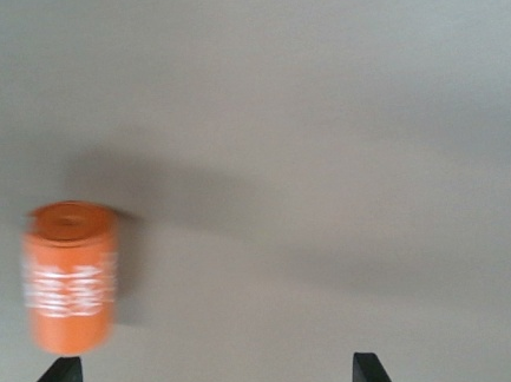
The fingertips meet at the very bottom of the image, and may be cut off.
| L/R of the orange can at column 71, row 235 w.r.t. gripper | left |
